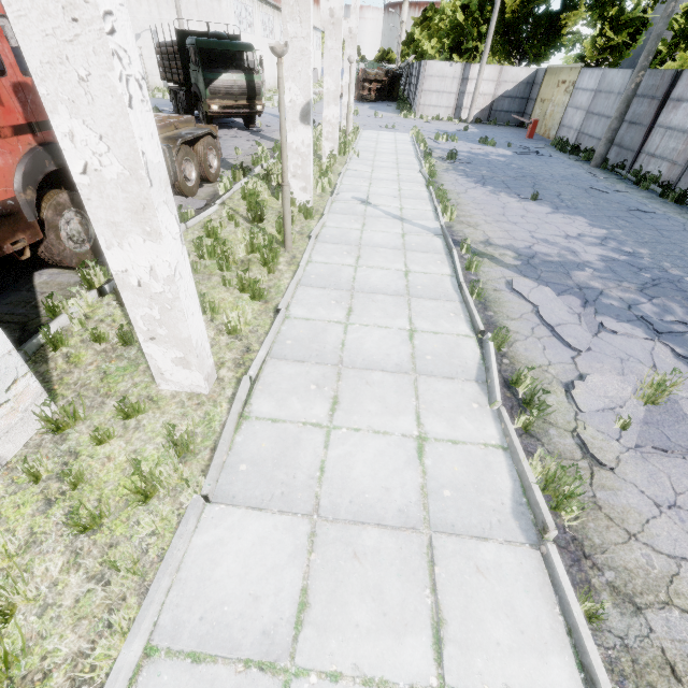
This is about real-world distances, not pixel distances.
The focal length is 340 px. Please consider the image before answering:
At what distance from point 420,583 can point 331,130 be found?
1494 cm

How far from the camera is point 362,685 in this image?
2.25m

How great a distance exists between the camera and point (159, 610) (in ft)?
8.13

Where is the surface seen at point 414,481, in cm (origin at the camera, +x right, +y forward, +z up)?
(69, 339, -135)

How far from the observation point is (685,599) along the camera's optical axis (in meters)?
2.74

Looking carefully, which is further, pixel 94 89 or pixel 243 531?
pixel 243 531

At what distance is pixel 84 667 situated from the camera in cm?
224

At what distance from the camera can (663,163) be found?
13617 millimetres

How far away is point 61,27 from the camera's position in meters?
2.09

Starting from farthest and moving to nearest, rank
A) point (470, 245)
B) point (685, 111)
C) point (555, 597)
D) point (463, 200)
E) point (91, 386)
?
point (685, 111) > point (463, 200) > point (470, 245) > point (91, 386) > point (555, 597)

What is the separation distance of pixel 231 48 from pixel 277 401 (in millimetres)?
19618

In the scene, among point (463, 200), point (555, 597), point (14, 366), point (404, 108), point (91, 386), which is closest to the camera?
point (555, 597)

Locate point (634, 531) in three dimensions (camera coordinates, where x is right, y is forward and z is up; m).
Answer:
(2.64, 3.13, -1.71)

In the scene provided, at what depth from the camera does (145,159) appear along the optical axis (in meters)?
2.57

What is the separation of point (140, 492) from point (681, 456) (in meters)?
5.53

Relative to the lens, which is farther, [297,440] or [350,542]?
[297,440]

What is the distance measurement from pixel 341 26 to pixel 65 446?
14.5m

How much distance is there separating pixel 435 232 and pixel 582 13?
27.5m

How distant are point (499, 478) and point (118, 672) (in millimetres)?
3311

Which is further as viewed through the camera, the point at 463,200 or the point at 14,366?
the point at 463,200

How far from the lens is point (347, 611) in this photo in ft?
8.38

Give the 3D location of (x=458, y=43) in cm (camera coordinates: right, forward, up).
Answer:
(852, 2561, 2237)

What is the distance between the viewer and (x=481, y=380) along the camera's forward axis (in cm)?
456
